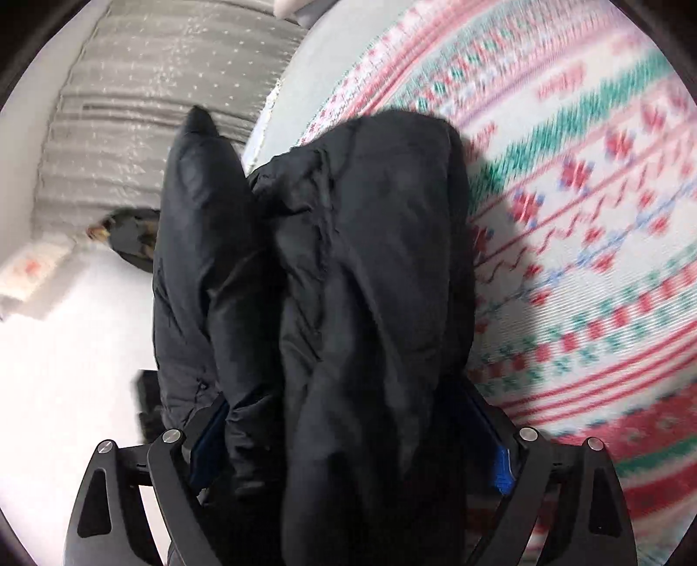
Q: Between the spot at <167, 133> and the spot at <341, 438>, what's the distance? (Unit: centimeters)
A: Approximately 247.1 cm.
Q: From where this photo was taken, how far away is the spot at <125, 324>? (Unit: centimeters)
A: The depth is 150.9 cm.
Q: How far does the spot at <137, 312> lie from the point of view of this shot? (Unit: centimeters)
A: 161.2 cm, roughly.
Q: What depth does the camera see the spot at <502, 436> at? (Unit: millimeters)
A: 66 mm, roughly.
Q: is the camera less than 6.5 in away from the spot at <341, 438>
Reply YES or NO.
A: YES
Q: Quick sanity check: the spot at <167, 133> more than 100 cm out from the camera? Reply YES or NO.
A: YES
